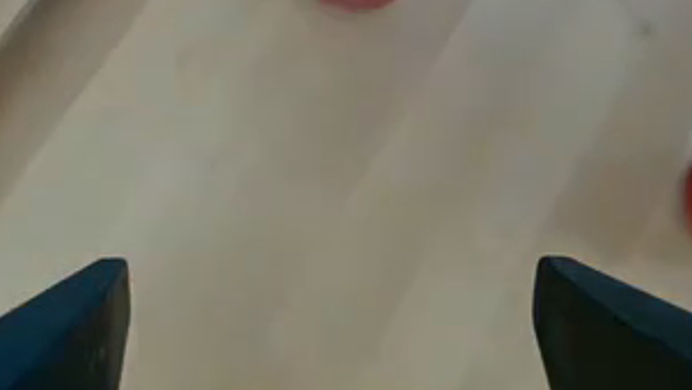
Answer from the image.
camera depth of the spot at (46, 63)	35.1 cm.
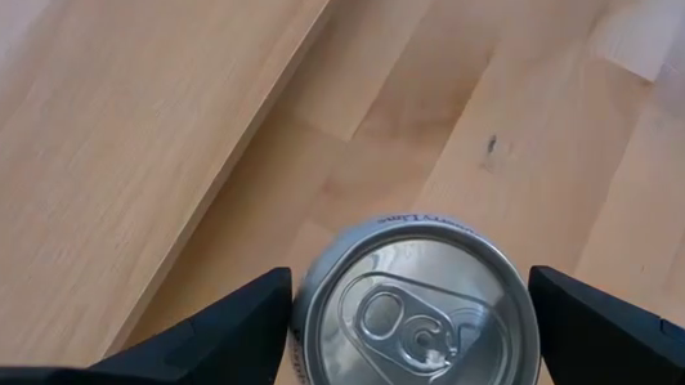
camera depth of the spot at (258, 245)	21.9 cm.
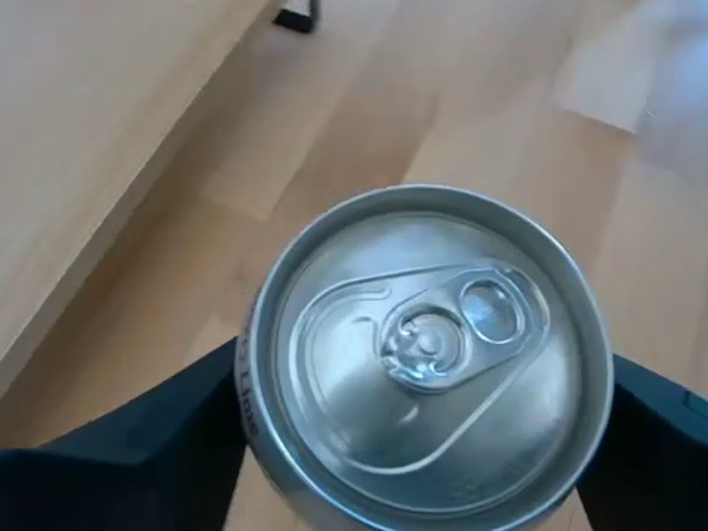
camera depth of the spot at (460, 460)	7.2 cm.
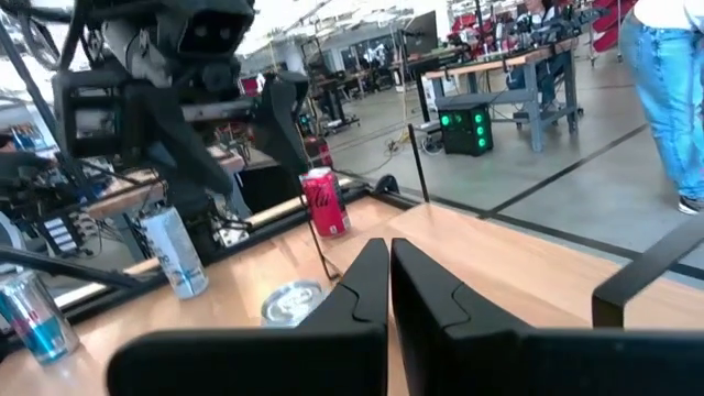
camera depth of the spot at (513, 35)	342.6 cm.
